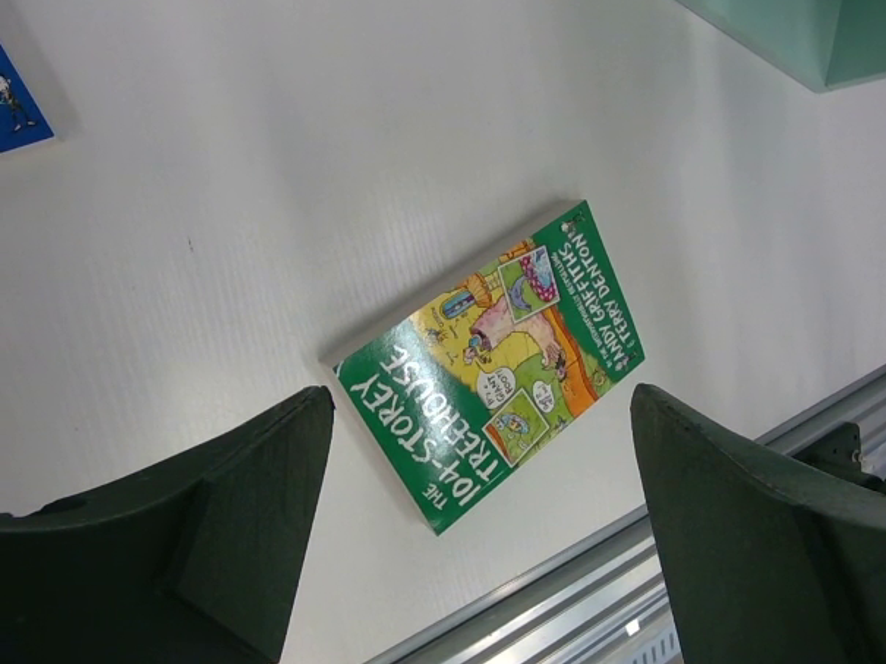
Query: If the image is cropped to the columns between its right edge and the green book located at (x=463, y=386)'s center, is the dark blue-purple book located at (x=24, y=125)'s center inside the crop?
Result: No.
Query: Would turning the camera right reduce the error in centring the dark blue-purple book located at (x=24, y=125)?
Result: No.
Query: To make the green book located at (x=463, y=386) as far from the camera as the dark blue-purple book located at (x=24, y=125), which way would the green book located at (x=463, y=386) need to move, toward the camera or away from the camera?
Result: Toward the camera.
